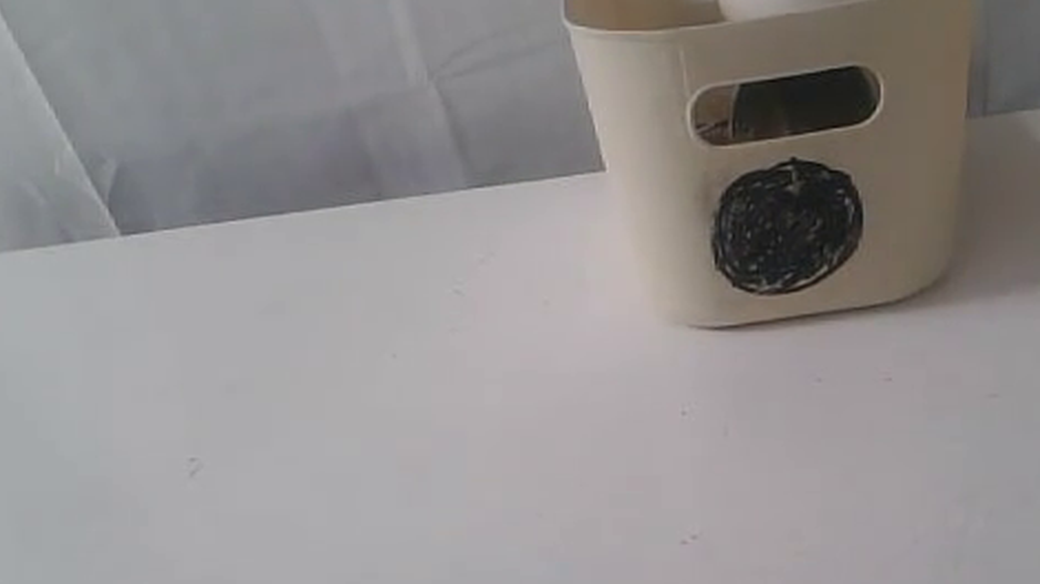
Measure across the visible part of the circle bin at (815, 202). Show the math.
True size ~ 15.8 cm
Edge pixels: (598, 134), (963, 134)
Size in pixels = 963 - 598 = 365 px
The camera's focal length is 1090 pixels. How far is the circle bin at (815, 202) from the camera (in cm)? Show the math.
Distance = focal length * true size / size in pixels = 1090 * 15.8 / 365 = 47.2 cm
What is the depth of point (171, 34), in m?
0.728
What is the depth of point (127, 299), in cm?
64.9
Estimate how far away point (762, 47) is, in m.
0.421
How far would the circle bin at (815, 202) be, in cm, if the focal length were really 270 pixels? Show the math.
Distance = focal length * true size / size in pixels = 270 * 15.8 / 365 = 11.7 cm
